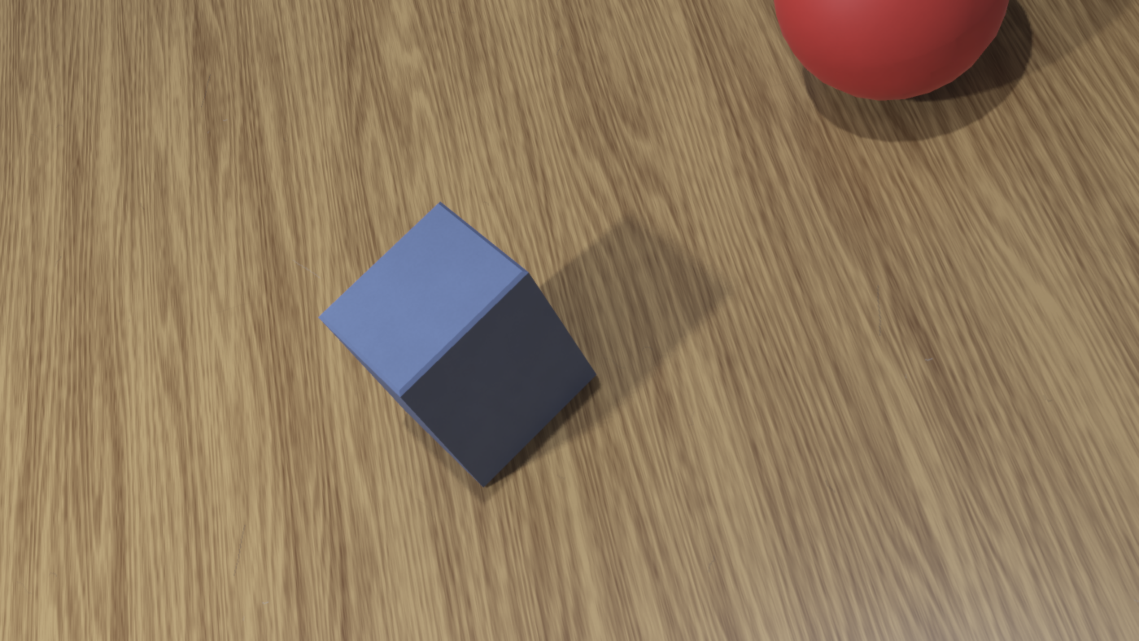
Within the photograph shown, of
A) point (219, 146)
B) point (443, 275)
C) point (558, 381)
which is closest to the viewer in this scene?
point (443, 275)

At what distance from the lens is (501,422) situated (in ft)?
1.604

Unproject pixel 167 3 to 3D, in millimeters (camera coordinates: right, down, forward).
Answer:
(-206, -162, 720)

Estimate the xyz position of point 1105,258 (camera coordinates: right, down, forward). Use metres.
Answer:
(0.178, -0.021, 0.467)

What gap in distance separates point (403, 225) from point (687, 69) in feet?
0.438

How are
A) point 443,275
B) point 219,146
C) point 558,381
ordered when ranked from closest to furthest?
point 443,275 < point 558,381 < point 219,146

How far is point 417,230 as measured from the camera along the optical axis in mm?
480

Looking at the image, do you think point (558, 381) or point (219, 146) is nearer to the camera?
point (558, 381)

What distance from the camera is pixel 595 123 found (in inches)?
22.70

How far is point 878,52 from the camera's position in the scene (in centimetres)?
48.3

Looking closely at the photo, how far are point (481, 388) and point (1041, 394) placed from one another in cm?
18.2

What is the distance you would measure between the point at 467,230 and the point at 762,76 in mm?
156

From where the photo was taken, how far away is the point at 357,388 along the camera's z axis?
0.547m

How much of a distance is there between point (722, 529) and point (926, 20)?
18.4 cm

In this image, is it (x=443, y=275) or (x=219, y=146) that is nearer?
(x=443, y=275)

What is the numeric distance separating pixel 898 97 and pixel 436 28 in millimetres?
229

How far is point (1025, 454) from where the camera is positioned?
0.442 metres

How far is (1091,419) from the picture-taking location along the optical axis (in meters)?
0.440

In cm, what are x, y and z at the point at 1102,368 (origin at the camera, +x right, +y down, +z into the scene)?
(17.0, 1.5, 44.8)

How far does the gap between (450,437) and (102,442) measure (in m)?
0.184

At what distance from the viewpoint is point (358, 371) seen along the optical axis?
55.1 cm

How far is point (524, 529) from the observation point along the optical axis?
0.489 metres
